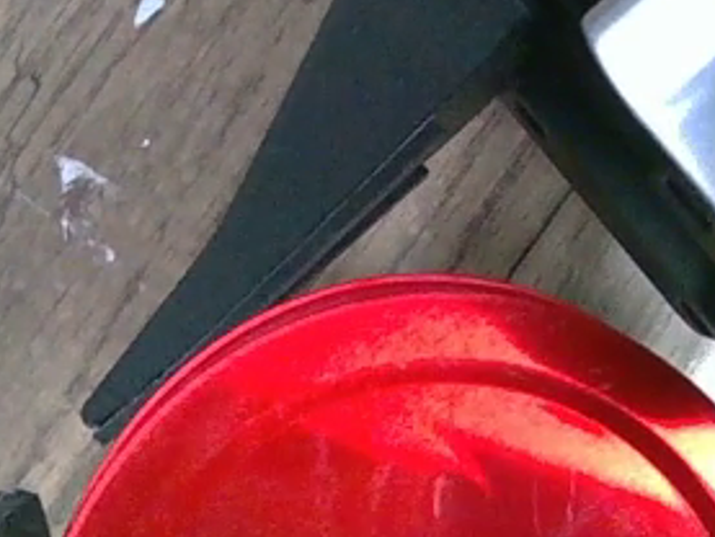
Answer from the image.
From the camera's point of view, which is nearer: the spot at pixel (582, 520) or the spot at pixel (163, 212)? The spot at pixel (582, 520)
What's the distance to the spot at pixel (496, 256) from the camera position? 20.7 cm
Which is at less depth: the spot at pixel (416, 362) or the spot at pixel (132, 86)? The spot at pixel (416, 362)
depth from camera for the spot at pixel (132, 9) 20.6 cm
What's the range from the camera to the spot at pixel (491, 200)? 20.7 cm
